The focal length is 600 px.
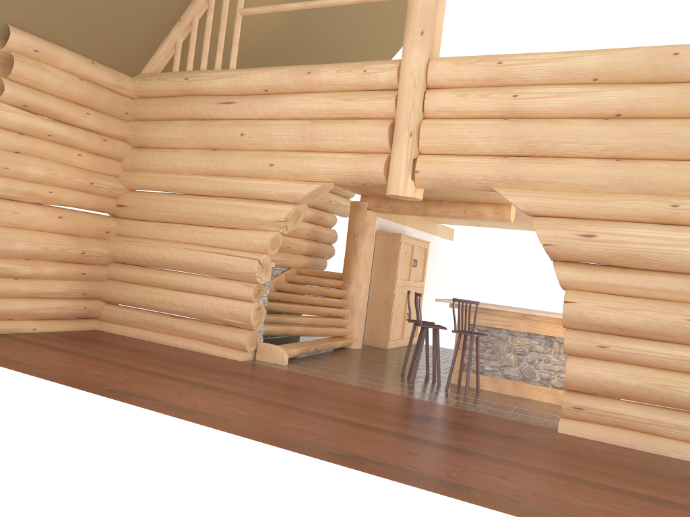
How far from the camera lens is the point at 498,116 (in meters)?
7.60

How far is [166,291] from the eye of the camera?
971 centimetres

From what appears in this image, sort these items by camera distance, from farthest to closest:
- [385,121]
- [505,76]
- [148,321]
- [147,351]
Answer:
1. [148,321]
2. [147,351]
3. [385,121]
4. [505,76]

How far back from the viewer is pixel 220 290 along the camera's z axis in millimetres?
9158

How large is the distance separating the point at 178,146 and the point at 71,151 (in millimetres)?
1647

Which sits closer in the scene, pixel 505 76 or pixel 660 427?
pixel 660 427

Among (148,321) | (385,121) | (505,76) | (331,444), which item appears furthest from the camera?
(148,321)

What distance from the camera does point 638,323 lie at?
6.54m

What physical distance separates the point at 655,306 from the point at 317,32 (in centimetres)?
887

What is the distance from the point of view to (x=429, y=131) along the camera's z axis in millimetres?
7805

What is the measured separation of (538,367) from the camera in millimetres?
8639

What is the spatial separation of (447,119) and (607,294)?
2.97m

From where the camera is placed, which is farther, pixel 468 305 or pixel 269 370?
pixel 468 305

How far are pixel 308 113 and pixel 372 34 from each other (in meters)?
5.84

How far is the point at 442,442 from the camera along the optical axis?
5764mm

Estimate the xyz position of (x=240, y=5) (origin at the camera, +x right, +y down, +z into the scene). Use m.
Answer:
(-1.68, -4.09, 9.63)

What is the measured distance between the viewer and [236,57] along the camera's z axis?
379 inches

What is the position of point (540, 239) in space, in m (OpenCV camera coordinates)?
(2.30, -0.22, 7.03)

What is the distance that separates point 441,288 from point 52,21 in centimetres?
1171

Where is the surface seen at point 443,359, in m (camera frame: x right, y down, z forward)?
(1.94, 1.99, 11.72)

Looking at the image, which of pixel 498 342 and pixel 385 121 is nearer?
pixel 385 121

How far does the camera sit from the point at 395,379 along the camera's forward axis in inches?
351

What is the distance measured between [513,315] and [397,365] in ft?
7.95
